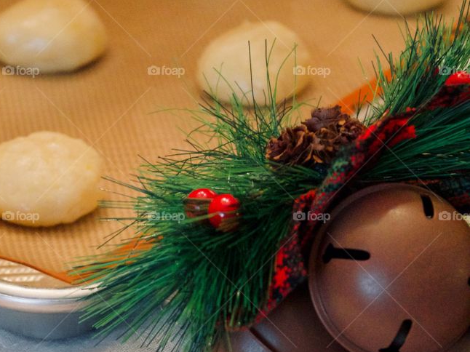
Q: I need to know which is nearer the camera, the round dough ball at (38,180) or the pinecone at (314,139).
A: The nearer one is the pinecone.
Q: The pinecone at (314,139), length end to end?
A: That's around 3.4 centimeters.
